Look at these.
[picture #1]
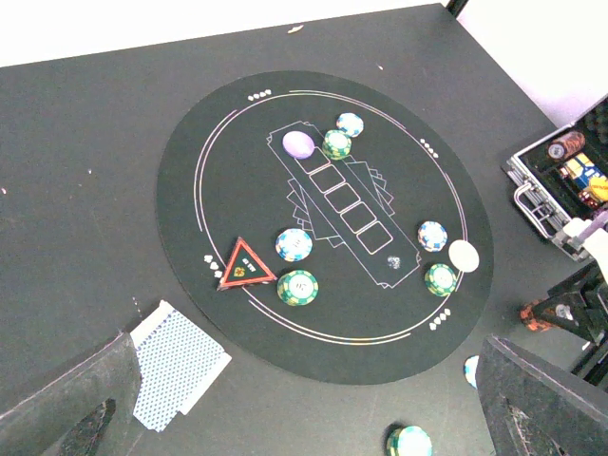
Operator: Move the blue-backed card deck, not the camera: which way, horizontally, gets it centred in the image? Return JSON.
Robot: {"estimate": "right"}
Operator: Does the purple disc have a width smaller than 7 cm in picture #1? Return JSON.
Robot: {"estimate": true}
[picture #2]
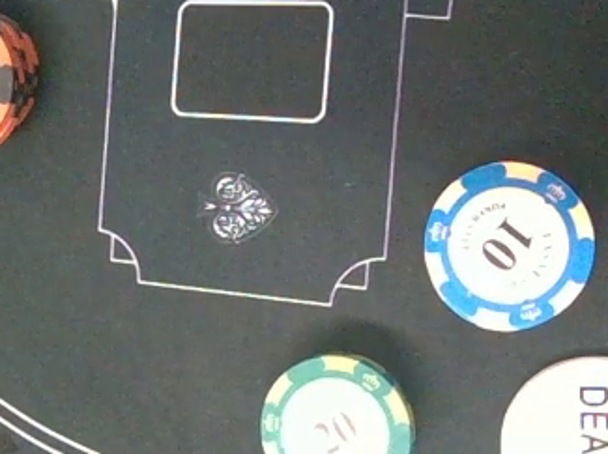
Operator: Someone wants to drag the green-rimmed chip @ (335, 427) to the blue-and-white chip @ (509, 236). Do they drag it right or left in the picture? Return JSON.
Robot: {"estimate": "right"}
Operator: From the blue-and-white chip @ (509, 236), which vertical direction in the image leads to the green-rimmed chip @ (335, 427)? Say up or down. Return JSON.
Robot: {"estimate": "down"}
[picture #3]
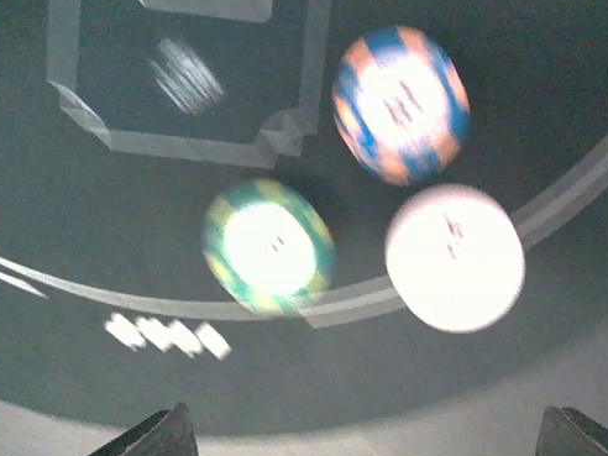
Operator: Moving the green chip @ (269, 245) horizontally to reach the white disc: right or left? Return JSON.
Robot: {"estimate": "right"}
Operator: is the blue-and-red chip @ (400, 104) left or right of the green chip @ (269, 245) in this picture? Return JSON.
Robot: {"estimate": "right"}
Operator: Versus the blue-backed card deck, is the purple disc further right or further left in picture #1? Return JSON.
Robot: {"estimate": "right"}
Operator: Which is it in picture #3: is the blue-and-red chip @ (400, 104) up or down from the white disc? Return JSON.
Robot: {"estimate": "up"}
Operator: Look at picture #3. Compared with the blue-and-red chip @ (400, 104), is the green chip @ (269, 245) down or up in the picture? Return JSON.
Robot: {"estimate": "down"}
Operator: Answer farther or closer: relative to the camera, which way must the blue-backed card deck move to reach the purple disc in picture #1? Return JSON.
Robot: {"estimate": "farther"}
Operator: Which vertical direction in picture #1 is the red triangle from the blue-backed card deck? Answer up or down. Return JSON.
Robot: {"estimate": "up"}
